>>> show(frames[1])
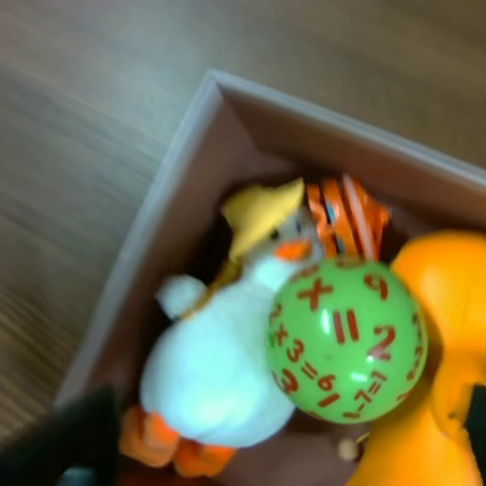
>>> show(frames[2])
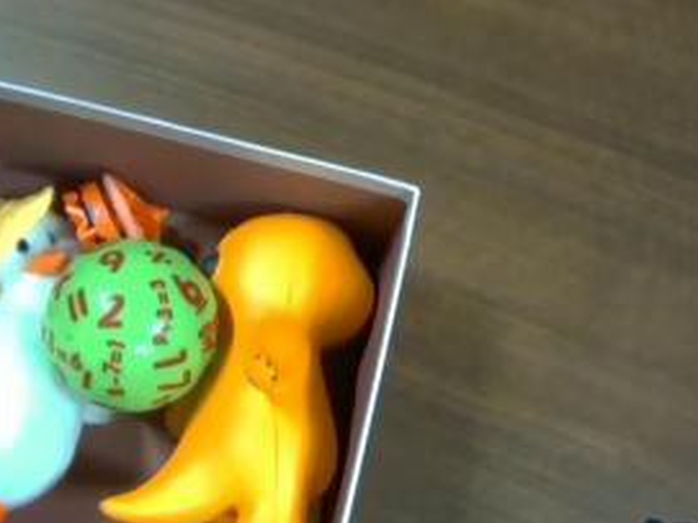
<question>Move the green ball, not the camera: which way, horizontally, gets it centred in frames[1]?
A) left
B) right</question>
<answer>A</answer>
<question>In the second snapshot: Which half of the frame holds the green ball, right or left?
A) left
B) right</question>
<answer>A</answer>
